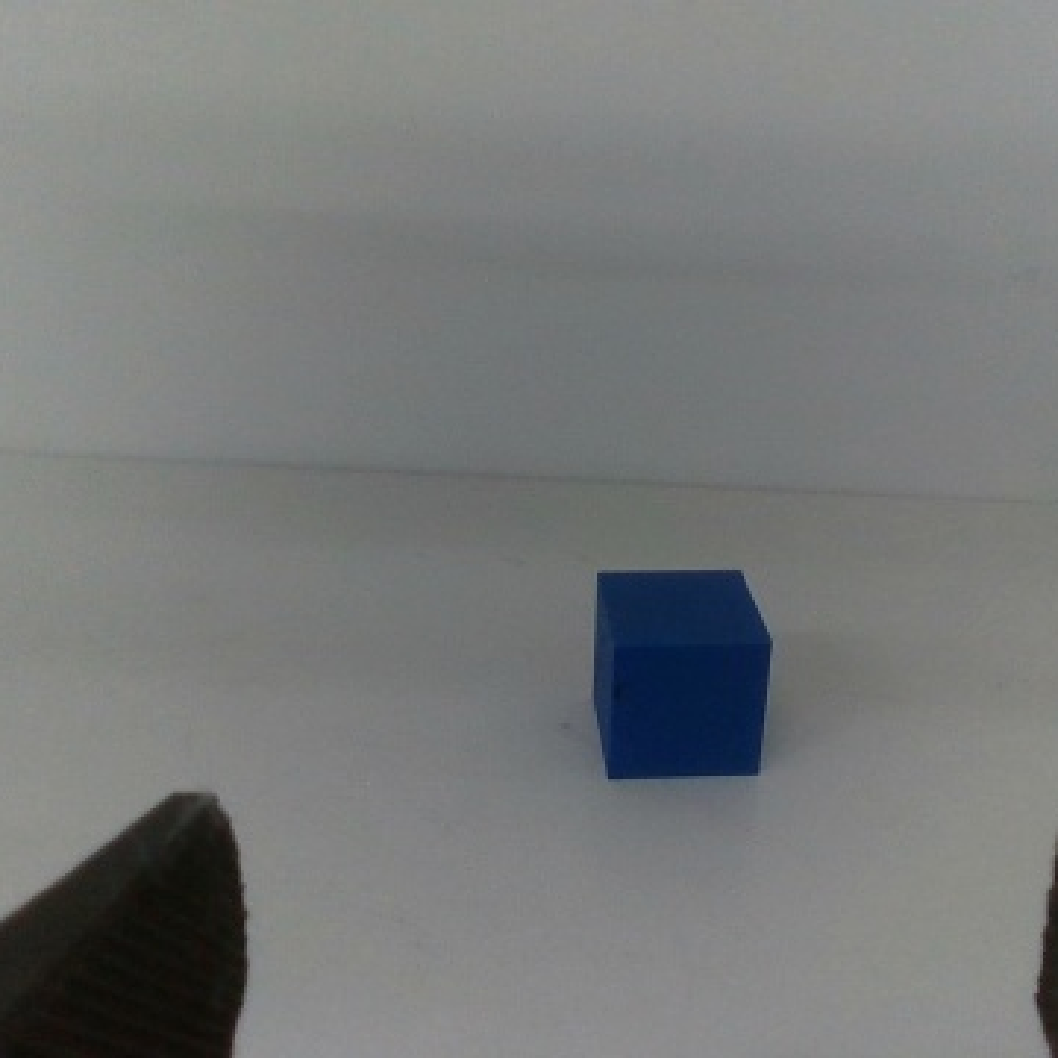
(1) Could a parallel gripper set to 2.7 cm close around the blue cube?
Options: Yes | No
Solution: No
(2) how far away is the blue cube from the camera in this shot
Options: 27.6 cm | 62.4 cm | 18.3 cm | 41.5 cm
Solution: 41.5 cm
